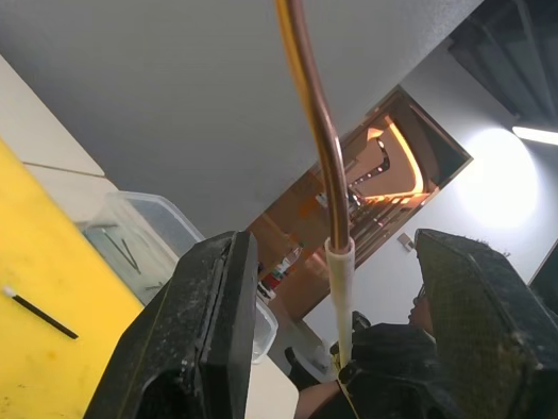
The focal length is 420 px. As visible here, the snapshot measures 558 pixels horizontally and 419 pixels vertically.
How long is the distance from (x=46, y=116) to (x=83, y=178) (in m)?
0.15

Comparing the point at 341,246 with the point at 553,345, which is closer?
the point at 553,345

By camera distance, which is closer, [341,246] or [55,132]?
[341,246]

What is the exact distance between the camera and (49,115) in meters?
0.62

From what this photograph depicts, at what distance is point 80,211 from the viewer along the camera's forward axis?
447 millimetres

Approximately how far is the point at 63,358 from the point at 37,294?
5.1cm

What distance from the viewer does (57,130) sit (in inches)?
23.61

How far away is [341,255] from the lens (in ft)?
0.34

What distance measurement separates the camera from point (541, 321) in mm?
62

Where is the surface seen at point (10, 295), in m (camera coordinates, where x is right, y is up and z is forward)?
(-0.160, -0.051, 0.257)

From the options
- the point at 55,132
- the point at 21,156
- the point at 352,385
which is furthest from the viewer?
the point at 55,132

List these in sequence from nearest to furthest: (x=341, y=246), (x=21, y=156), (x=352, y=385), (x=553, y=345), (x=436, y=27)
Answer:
1. (x=553, y=345)
2. (x=341, y=246)
3. (x=352, y=385)
4. (x=21, y=156)
5. (x=436, y=27)

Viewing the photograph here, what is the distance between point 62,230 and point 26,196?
1.63 inches

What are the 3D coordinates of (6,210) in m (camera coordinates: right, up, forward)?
(-0.206, 0.000, 0.326)

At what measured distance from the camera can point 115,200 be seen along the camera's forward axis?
409 millimetres

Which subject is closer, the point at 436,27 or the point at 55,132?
the point at 55,132

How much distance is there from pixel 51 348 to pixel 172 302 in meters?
0.23

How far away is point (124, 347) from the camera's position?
6.4 centimetres

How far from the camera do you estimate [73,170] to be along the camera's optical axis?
1.734ft

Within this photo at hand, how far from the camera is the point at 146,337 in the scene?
0.06m

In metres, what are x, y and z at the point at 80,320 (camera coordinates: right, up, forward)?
(-0.134, -0.075, 0.290)

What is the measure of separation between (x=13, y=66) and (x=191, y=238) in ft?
1.59

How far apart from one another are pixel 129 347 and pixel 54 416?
0.20m
